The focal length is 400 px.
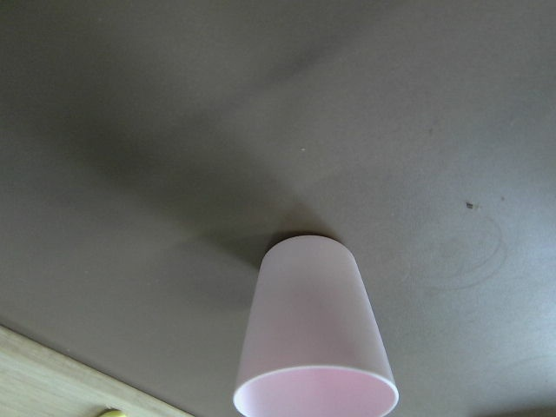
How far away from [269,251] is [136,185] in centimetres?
8.3

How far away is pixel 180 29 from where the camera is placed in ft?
0.502

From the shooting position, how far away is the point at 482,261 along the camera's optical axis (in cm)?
24.4

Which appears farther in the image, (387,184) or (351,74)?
(387,184)

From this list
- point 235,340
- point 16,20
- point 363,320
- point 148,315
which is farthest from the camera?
point 235,340

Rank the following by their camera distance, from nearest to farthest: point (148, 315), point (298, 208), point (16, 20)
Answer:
point (16, 20)
point (298, 208)
point (148, 315)

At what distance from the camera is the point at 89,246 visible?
0.239m

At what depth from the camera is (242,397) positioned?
0.185 m

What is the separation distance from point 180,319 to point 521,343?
0.263m

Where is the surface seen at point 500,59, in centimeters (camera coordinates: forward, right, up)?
(15.9, 8.8, 5.9)

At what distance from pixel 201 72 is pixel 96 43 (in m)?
0.041

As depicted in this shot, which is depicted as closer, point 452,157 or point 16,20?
point 16,20

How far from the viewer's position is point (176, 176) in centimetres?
20.2

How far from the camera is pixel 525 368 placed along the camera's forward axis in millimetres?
341

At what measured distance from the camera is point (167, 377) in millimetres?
361

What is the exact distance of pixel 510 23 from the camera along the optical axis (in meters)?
0.150

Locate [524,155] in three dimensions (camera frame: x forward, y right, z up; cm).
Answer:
(19.1, 11.7, 2.4)

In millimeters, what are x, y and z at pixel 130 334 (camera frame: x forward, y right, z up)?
(309, -114, -98)

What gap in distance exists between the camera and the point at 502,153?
0.190 m

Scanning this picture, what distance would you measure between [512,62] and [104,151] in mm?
182

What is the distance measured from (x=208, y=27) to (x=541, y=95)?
0.141m

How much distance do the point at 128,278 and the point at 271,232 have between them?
0.104m

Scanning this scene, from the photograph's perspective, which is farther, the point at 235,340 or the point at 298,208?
the point at 235,340
